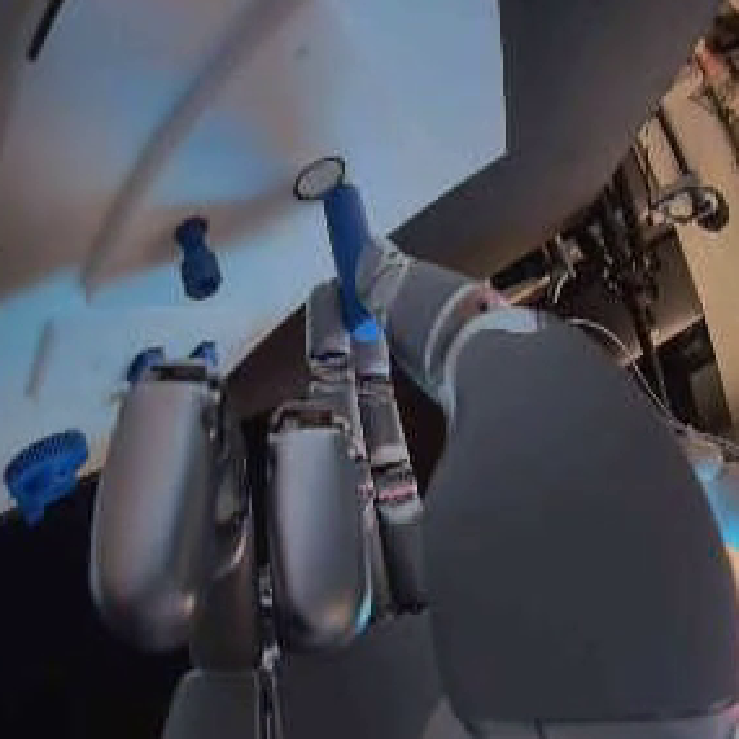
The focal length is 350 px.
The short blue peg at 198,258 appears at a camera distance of 4.4 inches.
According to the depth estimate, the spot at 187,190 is 4.1 inches from the camera.
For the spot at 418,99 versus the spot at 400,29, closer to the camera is the spot at 400,29.
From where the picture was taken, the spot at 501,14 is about 3.9 inches away.
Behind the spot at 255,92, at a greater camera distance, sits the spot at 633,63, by 2.2 inches.
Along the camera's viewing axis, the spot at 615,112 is 7.9 inches out.
